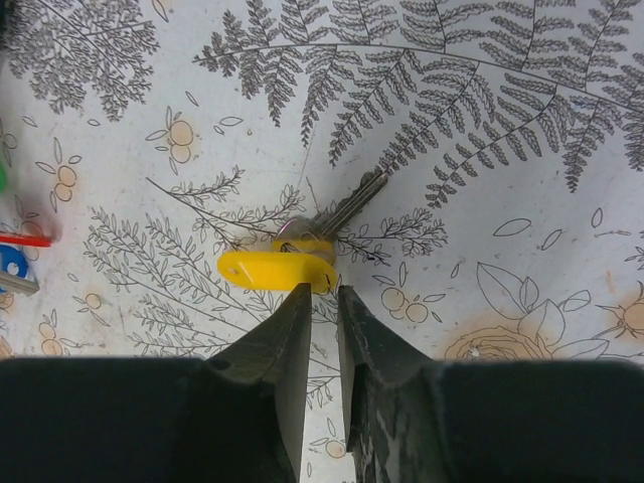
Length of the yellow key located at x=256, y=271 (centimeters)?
4.9 centimeters

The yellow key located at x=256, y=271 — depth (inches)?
5.9 inches

